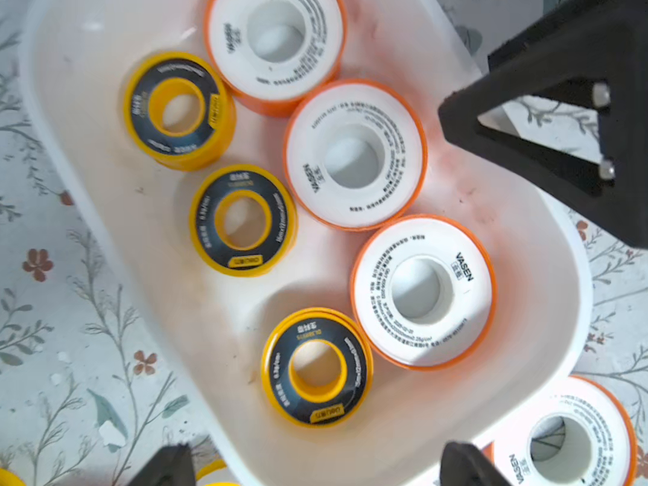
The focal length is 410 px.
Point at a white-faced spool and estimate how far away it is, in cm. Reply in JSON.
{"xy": [353, 145], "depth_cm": 21.1}
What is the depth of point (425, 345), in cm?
20.5
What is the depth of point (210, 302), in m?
0.207
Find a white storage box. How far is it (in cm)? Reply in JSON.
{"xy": [120, 7], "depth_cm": 19.4}
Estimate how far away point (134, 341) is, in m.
0.225
